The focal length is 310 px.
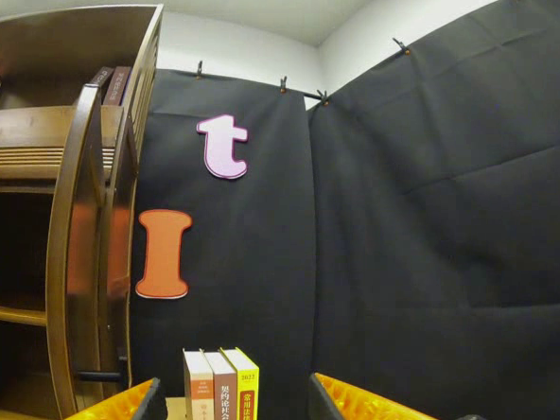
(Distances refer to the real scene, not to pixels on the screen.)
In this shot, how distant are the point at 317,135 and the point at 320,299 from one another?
776mm

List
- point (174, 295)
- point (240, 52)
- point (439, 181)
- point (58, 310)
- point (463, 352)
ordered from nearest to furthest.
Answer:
1. point (58, 310)
2. point (463, 352)
3. point (439, 181)
4. point (174, 295)
5. point (240, 52)

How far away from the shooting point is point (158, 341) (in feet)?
2.598

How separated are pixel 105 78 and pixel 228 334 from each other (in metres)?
0.950

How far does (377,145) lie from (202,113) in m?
0.656

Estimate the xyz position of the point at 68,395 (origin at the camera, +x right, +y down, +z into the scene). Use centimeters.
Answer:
(-11.1, 11.3, 10.2)

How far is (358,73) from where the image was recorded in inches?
72.06

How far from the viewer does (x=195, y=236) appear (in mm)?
935

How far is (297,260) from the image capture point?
3.426 ft

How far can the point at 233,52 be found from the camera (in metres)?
2.005

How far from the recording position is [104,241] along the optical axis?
1.207 feet

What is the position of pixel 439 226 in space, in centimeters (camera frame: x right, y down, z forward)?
(42.6, 3.8, 71.9)

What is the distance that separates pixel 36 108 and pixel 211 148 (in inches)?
27.51

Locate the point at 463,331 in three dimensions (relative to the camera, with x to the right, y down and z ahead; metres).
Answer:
(0.449, 0.301, 0.562)

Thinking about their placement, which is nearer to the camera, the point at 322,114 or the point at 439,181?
the point at 439,181

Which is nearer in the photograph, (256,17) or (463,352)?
(463,352)

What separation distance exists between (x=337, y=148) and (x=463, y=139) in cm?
55.5

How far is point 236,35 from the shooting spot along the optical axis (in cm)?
209.7

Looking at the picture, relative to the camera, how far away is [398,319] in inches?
28.99

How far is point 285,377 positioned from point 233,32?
2.670m

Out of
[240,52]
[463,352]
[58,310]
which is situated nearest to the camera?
[58,310]

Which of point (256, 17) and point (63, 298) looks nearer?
point (63, 298)

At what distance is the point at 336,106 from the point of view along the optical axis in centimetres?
125.7
